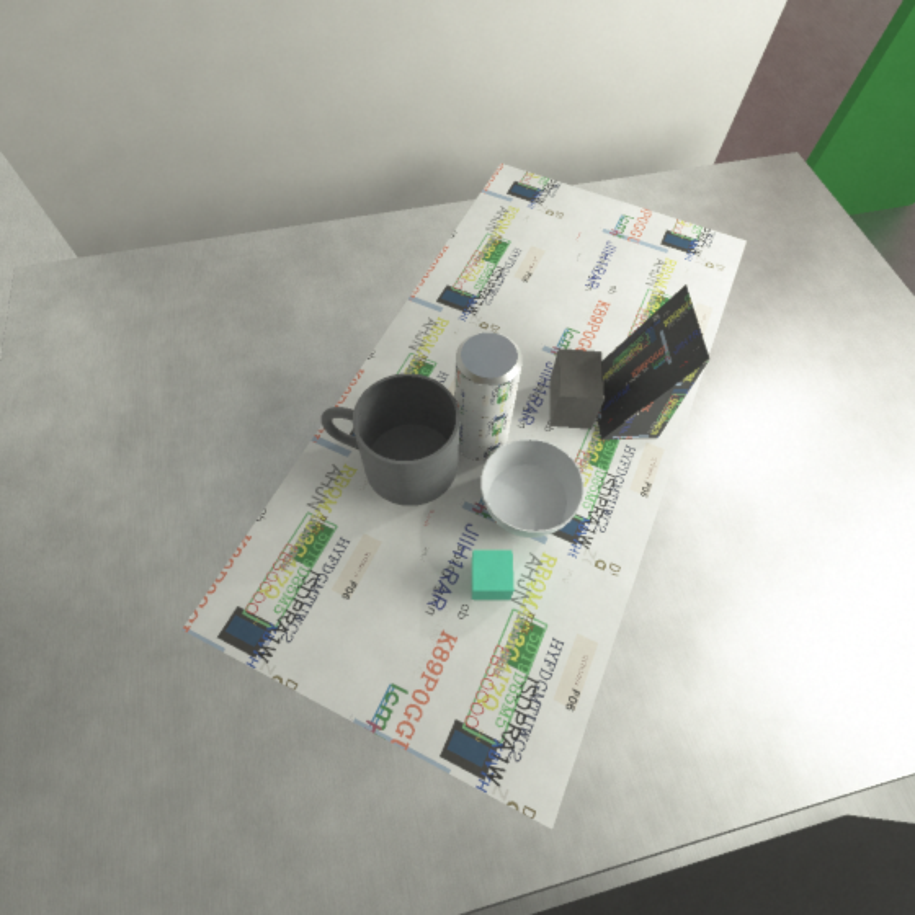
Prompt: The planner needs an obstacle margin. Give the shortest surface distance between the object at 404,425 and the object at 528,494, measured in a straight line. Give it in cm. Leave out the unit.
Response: 3

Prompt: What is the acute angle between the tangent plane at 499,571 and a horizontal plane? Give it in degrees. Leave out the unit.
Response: 0

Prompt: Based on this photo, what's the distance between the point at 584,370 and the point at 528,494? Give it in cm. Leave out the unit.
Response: 13

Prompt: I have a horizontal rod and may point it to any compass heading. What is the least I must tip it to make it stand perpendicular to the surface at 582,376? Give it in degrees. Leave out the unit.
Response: 90

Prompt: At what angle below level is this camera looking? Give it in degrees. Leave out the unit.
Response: 62

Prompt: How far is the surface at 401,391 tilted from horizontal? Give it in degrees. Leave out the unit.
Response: 90

